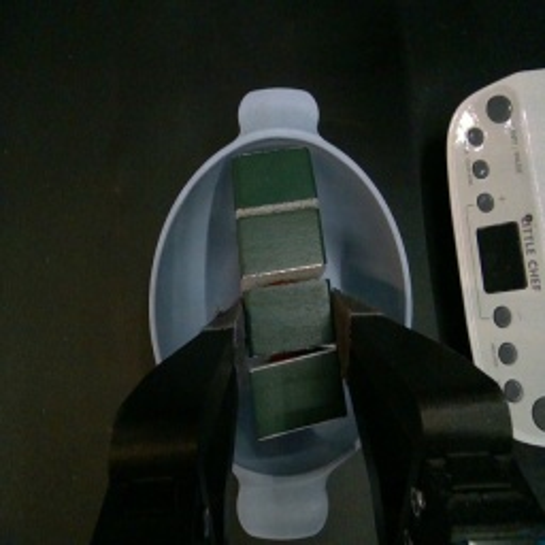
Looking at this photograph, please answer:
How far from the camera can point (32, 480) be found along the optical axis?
0.619 feet

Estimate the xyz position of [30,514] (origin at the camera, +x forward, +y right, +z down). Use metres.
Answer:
(0.186, -0.137, 0.102)

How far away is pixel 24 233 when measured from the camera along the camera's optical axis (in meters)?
0.210

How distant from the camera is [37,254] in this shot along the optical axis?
20.8 centimetres

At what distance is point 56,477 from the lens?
18.9 centimetres

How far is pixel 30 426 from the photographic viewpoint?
0.193 m

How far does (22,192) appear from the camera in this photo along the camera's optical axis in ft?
0.702

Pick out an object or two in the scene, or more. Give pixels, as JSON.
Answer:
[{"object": "bowl", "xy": [184, 237]}]

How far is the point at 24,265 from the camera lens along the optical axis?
0.207m

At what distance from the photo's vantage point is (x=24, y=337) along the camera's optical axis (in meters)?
0.200
